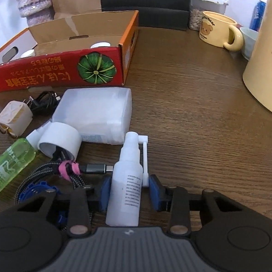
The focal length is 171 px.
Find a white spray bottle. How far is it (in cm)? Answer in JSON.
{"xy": [126, 180], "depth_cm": 13.1}
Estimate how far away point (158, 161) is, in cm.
18.5
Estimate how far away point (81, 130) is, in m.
0.174
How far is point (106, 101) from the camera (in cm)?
18.2
